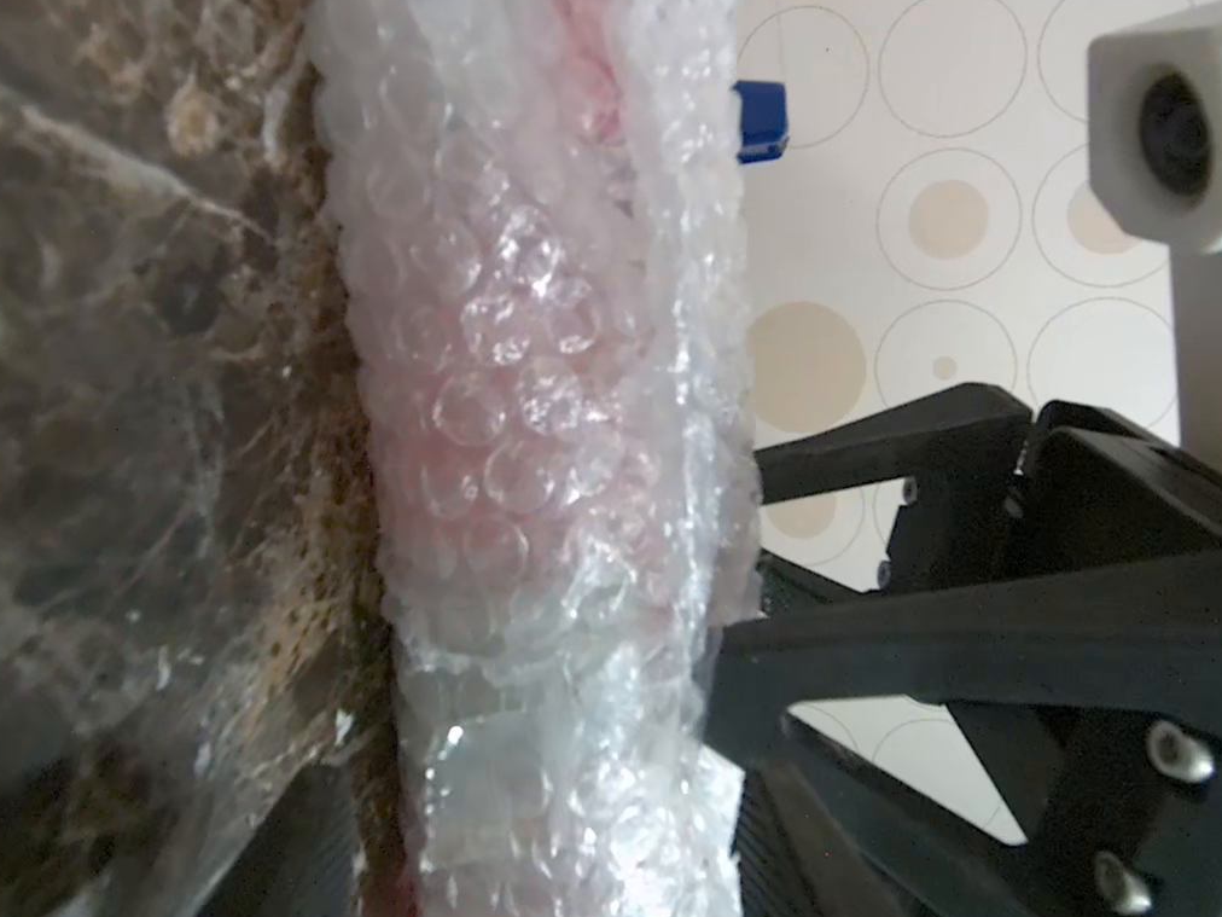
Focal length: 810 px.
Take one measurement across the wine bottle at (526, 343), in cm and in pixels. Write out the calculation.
True size ≈ 6.0 cm
Endpoints: (355, 348), (745, 337)
Size in the image = √((745 − 355)² + (348 − 337)²) = 390 px
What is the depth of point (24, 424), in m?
0.071
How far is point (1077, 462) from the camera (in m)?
0.153
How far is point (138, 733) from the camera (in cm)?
8.4
